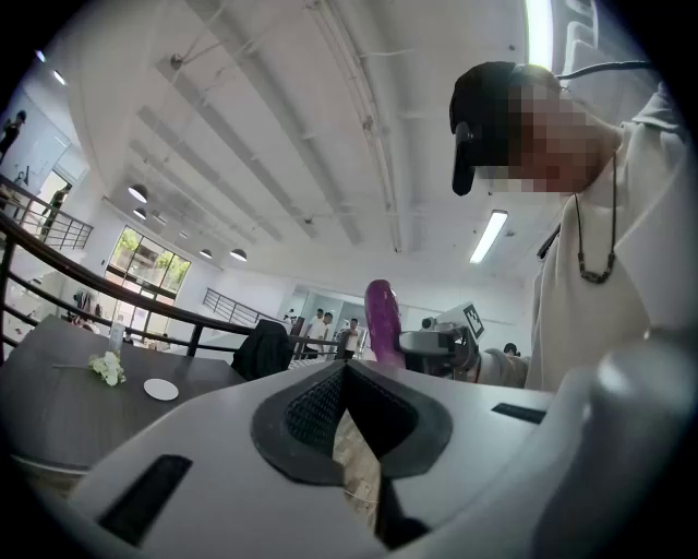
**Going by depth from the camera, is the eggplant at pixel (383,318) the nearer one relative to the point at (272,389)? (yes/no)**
No.

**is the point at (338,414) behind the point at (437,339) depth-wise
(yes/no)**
No.

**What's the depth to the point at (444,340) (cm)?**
19 centimeters.

